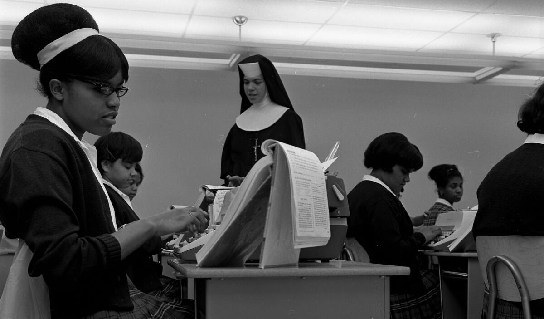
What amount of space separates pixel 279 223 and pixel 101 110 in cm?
52

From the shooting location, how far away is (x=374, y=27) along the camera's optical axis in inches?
209

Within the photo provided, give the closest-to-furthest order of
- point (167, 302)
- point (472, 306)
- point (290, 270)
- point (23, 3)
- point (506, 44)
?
point (290, 270), point (167, 302), point (472, 306), point (23, 3), point (506, 44)

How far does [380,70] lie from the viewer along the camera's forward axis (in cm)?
650

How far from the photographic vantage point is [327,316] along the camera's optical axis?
1249 mm

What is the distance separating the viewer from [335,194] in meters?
1.55

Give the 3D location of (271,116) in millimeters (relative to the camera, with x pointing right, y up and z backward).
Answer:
(-1, 261, -3379)

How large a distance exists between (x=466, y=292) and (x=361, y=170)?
337 cm

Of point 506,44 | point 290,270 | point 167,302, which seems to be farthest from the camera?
point 506,44

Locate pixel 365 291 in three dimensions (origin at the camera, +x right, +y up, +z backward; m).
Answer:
(0.22, -0.30, -1.27)

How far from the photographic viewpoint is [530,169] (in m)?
1.90

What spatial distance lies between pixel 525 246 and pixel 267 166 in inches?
43.2

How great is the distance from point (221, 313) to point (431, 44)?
507 centimetres

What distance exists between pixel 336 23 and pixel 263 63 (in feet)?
6.81

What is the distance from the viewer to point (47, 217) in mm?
1095

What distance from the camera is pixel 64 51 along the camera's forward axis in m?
1.29

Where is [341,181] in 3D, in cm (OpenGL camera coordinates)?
(20, -6, -159)

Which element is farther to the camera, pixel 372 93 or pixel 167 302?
pixel 372 93

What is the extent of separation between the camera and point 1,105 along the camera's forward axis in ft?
16.9

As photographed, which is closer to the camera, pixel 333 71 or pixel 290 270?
pixel 290 270

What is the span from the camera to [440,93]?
660 cm

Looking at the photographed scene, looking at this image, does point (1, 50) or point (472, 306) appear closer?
point (472, 306)

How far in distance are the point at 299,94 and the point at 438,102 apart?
1.71 metres
